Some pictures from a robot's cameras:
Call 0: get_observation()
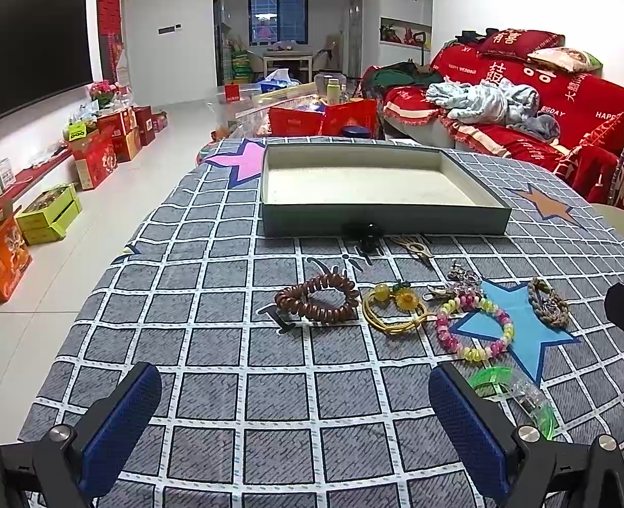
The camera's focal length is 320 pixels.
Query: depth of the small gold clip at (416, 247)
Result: approximately 31.4 centimeters
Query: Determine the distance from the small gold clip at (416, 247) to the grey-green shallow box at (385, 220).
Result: approximately 4.2 centimeters
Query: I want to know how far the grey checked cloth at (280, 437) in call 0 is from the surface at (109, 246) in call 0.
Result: approximately 146.4 centimeters
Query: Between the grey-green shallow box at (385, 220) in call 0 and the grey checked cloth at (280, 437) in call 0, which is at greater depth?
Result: the grey-green shallow box
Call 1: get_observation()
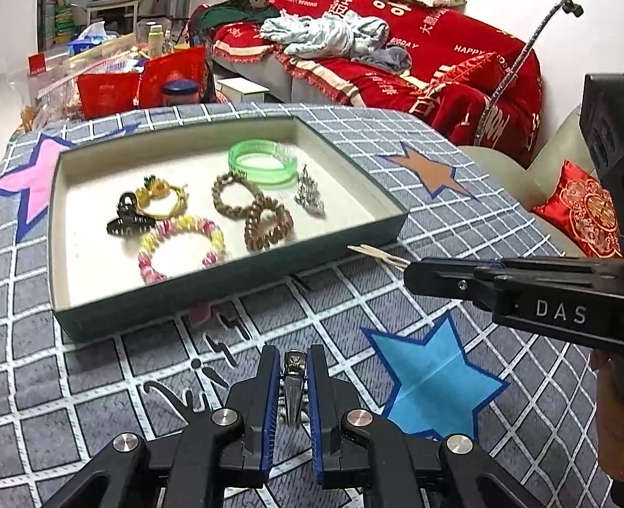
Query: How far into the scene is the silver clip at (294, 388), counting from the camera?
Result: approximately 11.7 centimeters
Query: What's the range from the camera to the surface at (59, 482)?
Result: approximately 9.9 centimeters
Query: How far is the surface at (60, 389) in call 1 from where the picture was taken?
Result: approximately 13.6 centimeters
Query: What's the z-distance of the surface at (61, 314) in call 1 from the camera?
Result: approximately 14.0 centimeters
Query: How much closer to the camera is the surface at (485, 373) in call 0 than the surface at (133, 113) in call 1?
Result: 20.4 centimeters
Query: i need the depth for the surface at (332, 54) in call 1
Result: approximately 136.8 centimeters
